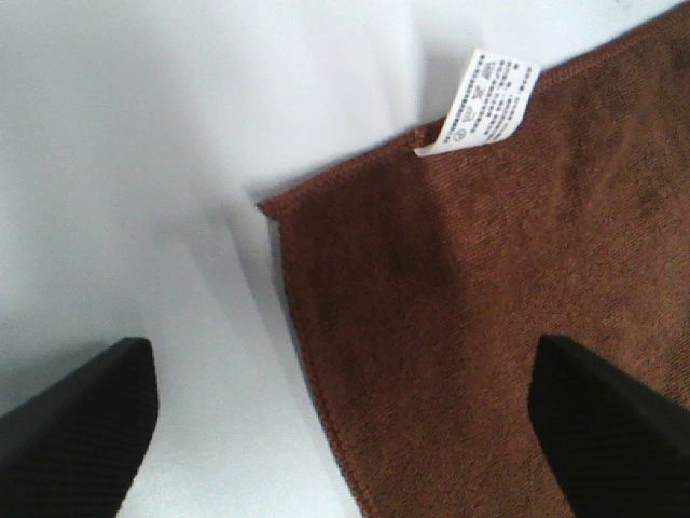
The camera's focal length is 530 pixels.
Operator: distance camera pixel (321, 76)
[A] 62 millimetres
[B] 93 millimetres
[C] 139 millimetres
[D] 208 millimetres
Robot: C
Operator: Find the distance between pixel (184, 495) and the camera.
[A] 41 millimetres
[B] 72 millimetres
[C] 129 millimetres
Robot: C
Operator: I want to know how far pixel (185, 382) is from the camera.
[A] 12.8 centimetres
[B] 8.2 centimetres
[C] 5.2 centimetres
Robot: A
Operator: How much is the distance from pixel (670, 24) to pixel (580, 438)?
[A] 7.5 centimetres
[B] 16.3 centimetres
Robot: B
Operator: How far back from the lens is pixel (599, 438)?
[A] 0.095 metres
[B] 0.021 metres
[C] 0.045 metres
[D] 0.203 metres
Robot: A
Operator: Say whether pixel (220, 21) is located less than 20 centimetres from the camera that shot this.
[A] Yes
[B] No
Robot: A
